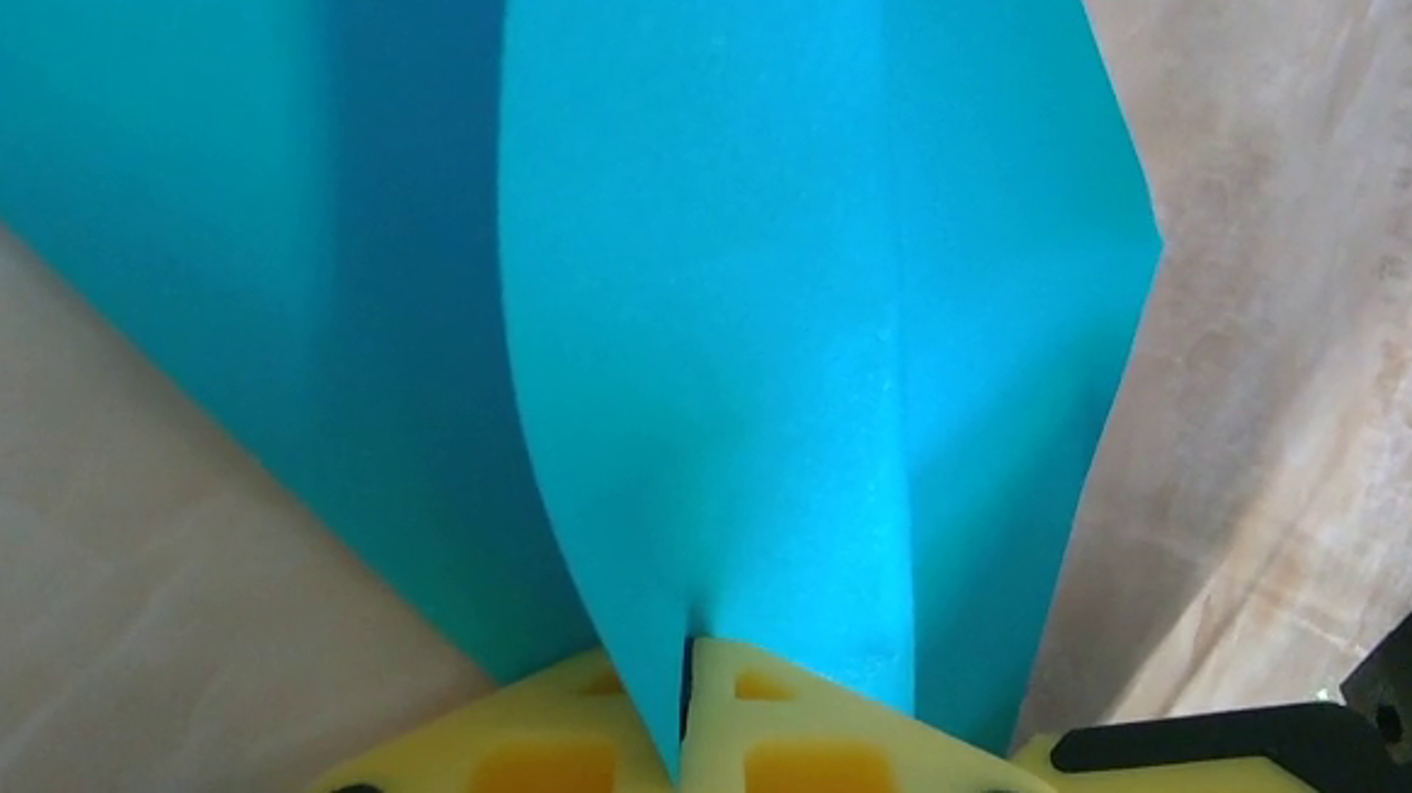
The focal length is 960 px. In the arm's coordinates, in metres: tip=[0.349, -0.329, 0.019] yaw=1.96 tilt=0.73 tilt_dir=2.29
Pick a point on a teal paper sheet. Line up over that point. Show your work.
Teal paper sheet: pixel (714, 27)
Going straight down, the gripper lands at: (678, 686)
Error right in the image ≈ 0.002 m
Error up in the image ≈ 0.062 m
Image right, in the arm's axes = (cos(yaw), sin(yaw)) = (cos(1.96), sin(1.96)) = (-0.379, 0.925)
Image up, in the arm's axes = (-sin(yaw), cos(yaw)) = (-0.925, -0.379)
Move = error right × image right + error up × image up = 0.002 × (-0.379, 0.925) + 0.062 × (-0.925, -0.379) = (-0.058, -0.022) m
Goal = tip + move = (0.349, -0.329) + (-0.058, -0.022) = (0.291, -0.351) m
Distance to move = √((-0.058)² + (-0.022)²) = 0.062 m
Already lined up (within 0.02 m)? 0.062 ≥ 0.02, so no
